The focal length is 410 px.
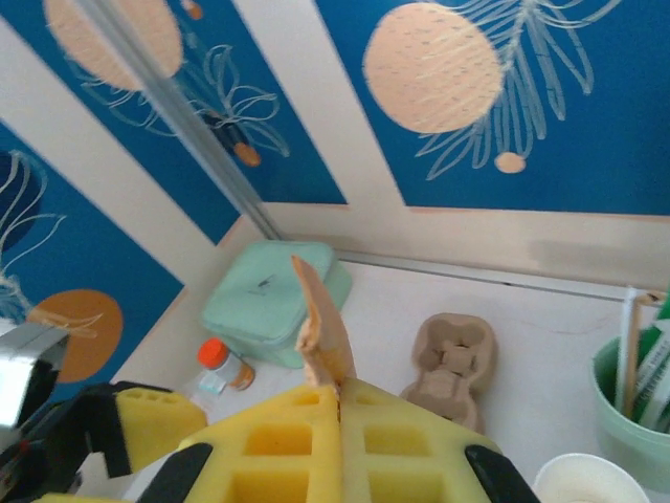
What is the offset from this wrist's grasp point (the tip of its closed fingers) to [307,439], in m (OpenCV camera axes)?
(-0.006, -0.001, -0.024)

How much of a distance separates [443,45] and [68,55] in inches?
23.09

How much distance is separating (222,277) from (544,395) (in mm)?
675

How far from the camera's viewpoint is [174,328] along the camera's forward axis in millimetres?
848

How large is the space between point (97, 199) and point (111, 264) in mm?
118

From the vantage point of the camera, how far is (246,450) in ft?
0.216

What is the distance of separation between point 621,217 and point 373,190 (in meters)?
0.366

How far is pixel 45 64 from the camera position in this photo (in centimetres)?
63.1

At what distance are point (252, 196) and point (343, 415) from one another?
2.947 ft

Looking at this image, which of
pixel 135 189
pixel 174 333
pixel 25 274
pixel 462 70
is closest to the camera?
pixel 462 70

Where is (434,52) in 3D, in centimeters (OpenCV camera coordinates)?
(11.8, -22.9, 47.3)

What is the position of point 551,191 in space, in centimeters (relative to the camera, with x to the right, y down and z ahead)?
(29.1, -8.0, 54.5)

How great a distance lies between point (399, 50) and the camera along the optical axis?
49.1cm

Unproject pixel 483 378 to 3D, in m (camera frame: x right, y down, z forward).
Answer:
(0.191, 0.162, 0.522)

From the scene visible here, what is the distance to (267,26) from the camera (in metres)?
0.557

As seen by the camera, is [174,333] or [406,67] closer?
[406,67]

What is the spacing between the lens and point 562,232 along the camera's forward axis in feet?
1.926

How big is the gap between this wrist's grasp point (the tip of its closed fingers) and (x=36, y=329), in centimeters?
20.8

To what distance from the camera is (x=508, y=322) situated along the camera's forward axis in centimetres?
63.0

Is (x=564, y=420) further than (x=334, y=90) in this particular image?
No

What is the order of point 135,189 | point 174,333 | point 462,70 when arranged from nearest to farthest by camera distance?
point 462,70, point 135,189, point 174,333

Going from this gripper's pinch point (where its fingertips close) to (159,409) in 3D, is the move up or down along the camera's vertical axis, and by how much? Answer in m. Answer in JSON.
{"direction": "down", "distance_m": 0.075}

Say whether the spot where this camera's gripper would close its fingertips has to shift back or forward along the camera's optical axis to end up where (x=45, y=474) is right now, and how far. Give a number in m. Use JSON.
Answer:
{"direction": "forward", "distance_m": 0.130}

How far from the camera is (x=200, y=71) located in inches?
27.43

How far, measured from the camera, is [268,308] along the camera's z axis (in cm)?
75.7

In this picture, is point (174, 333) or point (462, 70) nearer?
point (462, 70)

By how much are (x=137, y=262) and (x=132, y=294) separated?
0.203 feet
